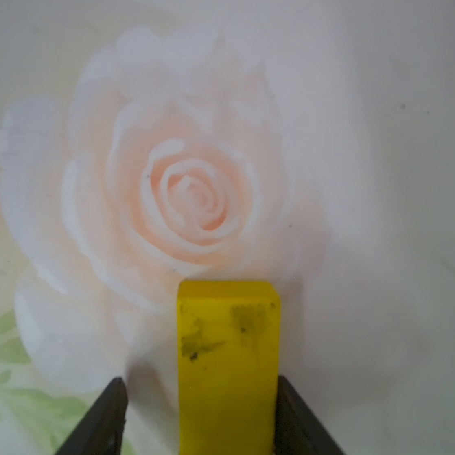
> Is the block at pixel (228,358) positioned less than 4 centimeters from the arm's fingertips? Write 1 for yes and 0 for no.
1
